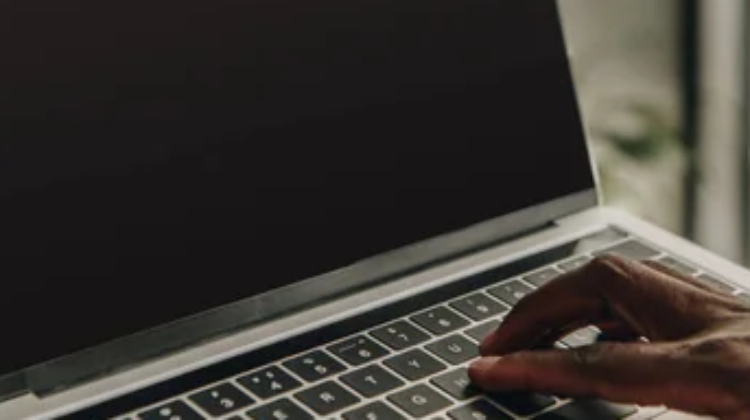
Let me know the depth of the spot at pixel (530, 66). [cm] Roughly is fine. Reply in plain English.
In camera coordinates, the spot at pixel (530, 66) has a depth of 92 cm.
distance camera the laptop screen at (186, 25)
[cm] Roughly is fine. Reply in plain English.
The range from the camera to the laptop screen at (186, 25) is 83 cm.
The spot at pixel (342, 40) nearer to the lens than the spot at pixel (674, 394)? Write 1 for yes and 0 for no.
0
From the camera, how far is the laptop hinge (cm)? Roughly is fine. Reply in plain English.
The estimated depth of the laptop hinge from the camera is 80 cm.
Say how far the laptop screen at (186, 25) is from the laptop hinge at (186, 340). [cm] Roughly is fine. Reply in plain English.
The estimated distance from the laptop hinge at (186, 340) to the laptop screen at (186, 25) is 12 cm.
